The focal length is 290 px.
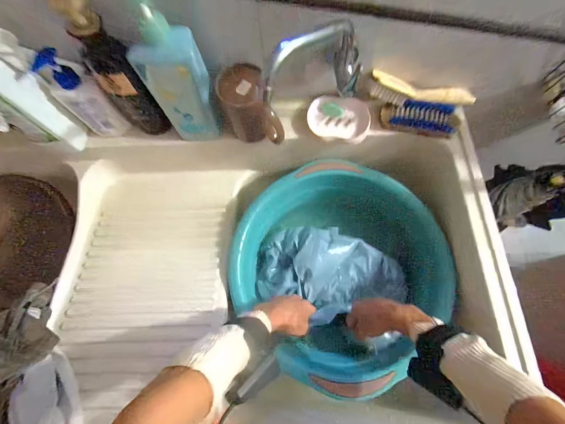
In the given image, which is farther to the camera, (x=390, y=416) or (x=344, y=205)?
(x=344, y=205)

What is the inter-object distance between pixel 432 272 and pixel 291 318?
0.273 metres

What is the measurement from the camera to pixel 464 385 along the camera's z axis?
30.7cm

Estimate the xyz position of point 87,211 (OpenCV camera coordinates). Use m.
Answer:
(-0.391, -0.001, 0.575)

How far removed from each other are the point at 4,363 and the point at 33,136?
0.344 metres

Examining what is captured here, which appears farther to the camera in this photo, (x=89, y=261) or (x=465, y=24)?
(x=89, y=261)

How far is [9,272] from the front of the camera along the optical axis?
1.977 feet

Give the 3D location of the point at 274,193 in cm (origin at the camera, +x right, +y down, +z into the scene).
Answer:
(-1.6, -3.6, 57.3)

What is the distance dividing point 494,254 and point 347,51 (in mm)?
374

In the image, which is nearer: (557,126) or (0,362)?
(0,362)

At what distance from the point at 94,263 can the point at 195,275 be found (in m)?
0.191

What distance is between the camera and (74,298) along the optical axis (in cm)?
51.3

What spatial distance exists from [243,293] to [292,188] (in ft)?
0.739

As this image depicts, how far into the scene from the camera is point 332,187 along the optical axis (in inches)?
23.19

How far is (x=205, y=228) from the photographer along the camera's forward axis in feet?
2.174

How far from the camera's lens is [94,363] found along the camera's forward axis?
45.9cm

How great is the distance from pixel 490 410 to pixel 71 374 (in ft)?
1.796

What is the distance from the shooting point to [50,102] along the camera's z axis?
0.472 m

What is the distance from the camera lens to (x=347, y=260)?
553 mm

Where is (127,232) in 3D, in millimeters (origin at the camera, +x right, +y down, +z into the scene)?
(-335, 43, 617)

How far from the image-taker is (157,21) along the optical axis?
1.145 ft
